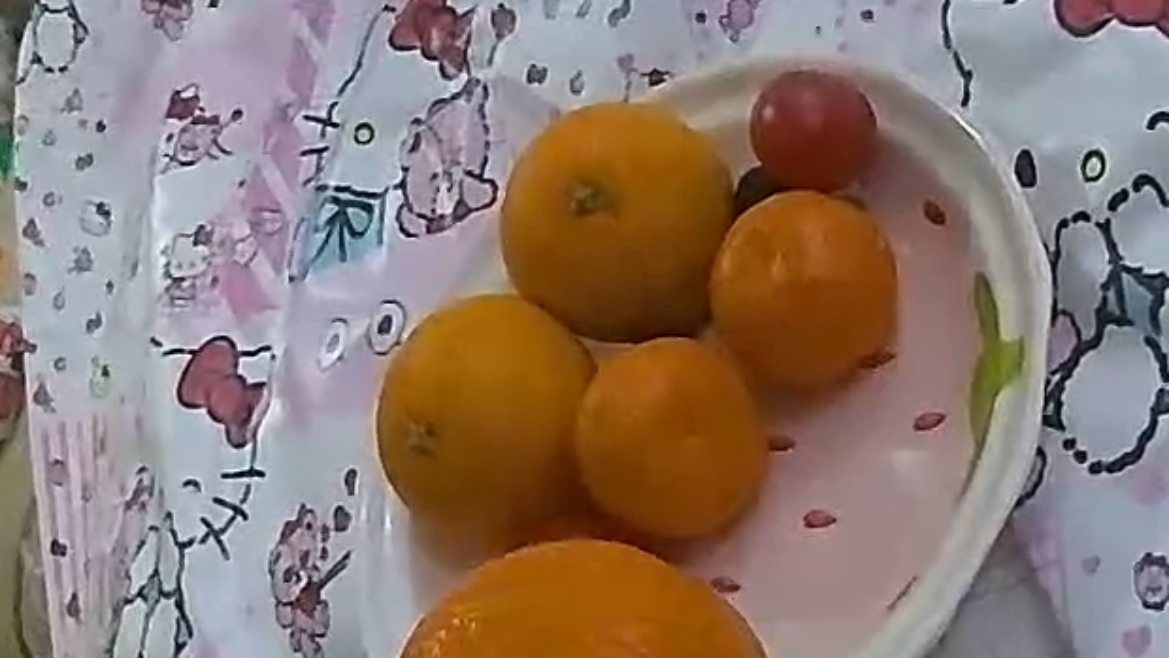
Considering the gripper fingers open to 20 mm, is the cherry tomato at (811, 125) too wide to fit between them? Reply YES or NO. YES
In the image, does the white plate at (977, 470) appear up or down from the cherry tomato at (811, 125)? down
